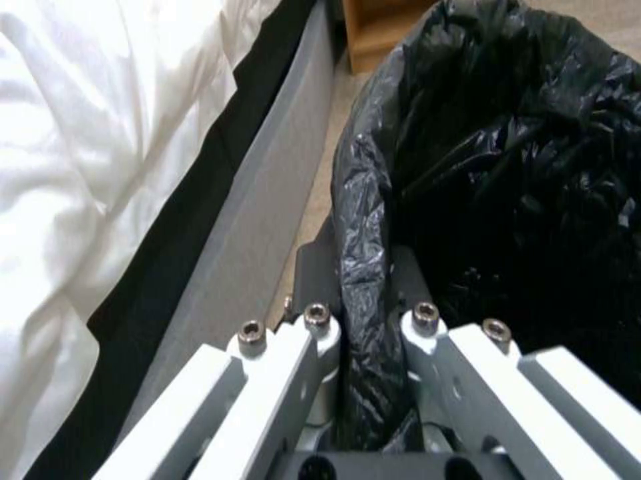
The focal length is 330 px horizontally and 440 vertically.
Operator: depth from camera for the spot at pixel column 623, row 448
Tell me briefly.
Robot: The depth is 6.0cm.
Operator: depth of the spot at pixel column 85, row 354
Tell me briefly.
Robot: Close to 25.3cm.
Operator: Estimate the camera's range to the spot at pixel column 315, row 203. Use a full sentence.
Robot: The camera is 79.7cm from the spot at pixel column 315, row 203.
